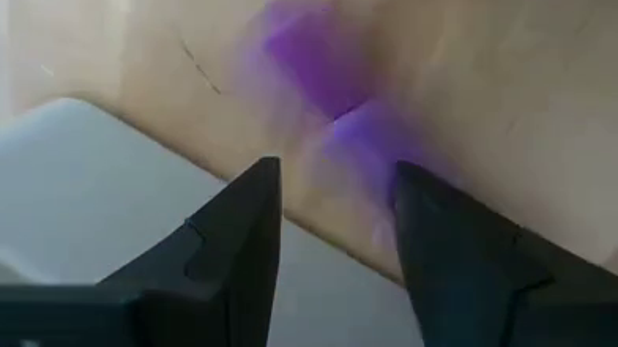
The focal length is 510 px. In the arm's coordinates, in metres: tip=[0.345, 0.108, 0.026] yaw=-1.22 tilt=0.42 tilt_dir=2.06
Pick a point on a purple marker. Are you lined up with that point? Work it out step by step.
Purple marker: pixel (320, 81)
Spot straight below the gripper: (371, 149)
Error right in the picture ≈ -0.013 m
Error up in the picture ≈ 0.017 m
Picture right, in the arm's axes = (cos(yaw), sin(yaw)) = (cos(-1.22), sin(-1.22)) = (0.344, -0.939)
Picture up, in the arm's axes = (-sin(yaw), cos(yaw)) = (0.939, 0.344)
Move = error right × picture right + error up × picture up = -0.013 × (0.344, -0.939) + 0.017 × (0.939, 0.344) = (0.011, 0.018) m
Target = tip + move = (0.345, 0.108) + (0.011, 0.018) = (0.356, 0.126) m
Distance to move = √(0.011² + 0.018²) = 0.021 m
Lined up (within 0.02 m)? 0.021 ≥ 0.02, so no
